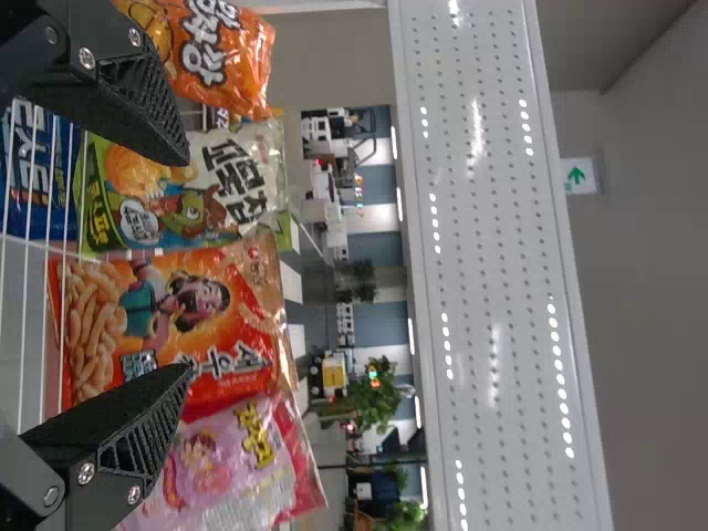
Give an estimate of the distance between point x=83, y=358 and point x=450, y=23. (in mm) Leave out the unit.
Answer:
545
How much is the distance from point x=153, y=209 to point x=277, y=164? (in mm) Leave out the unit.
Answer:
138
what is distance of point x=263, y=211 to the camera
(in mm) Leave out the unit.
Answer:
469
